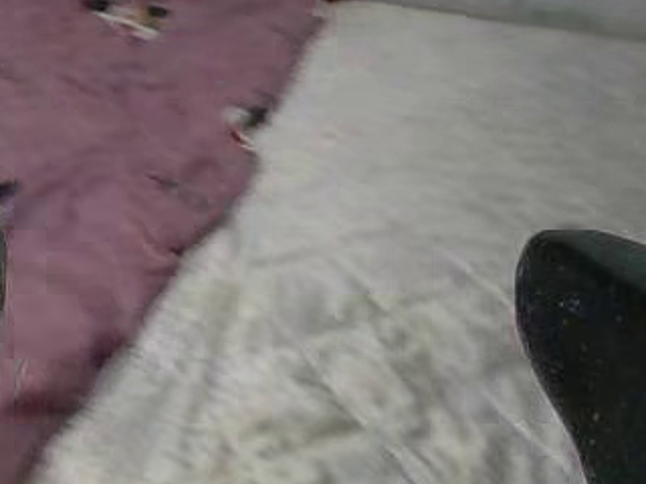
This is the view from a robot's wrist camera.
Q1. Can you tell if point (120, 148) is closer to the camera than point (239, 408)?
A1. No

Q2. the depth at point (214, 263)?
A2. Approximately 71.9 centimetres

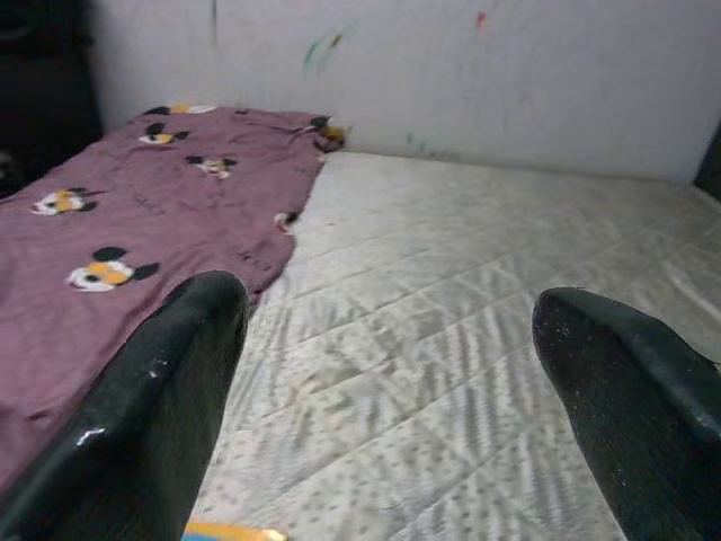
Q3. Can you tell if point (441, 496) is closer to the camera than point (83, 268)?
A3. Yes

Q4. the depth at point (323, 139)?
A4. Approximately 132.3 centimetres

